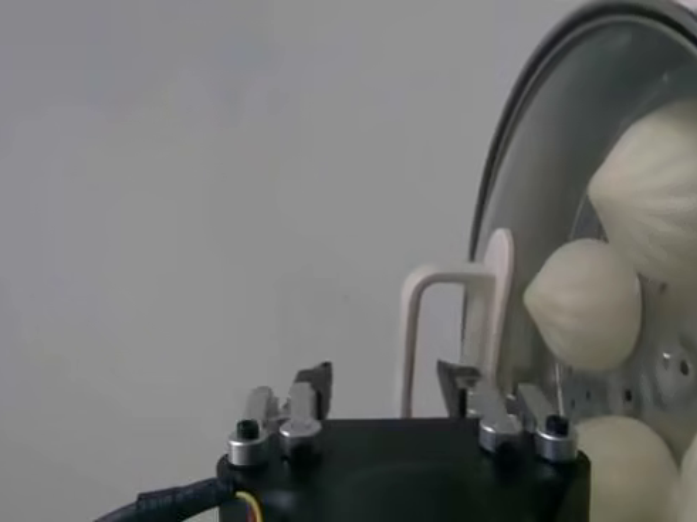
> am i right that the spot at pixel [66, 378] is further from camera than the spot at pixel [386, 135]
yes
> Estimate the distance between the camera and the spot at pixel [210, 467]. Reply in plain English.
Maybe 61.5 cm.
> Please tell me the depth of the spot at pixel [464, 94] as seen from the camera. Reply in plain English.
Around 50.0 cm.
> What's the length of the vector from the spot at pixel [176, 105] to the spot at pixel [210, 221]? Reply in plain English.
13.2 cm
